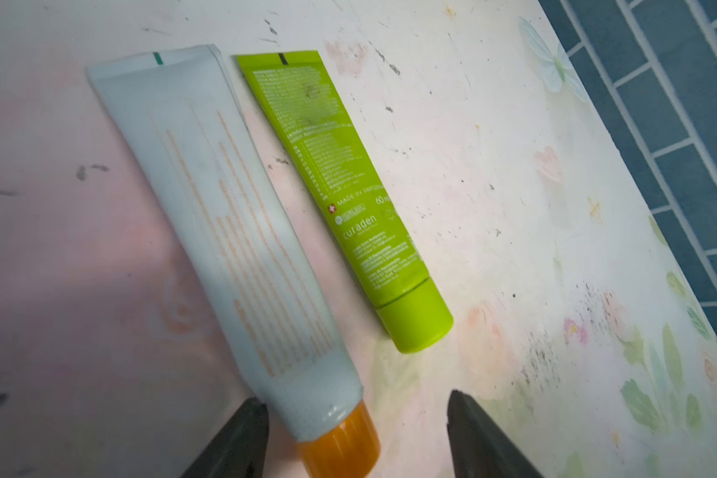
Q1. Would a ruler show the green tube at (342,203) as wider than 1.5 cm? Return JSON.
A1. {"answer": true}

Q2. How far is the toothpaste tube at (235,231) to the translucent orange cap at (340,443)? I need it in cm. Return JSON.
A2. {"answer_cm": 7.7}

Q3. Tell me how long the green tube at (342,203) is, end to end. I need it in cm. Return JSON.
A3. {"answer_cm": 15.3}

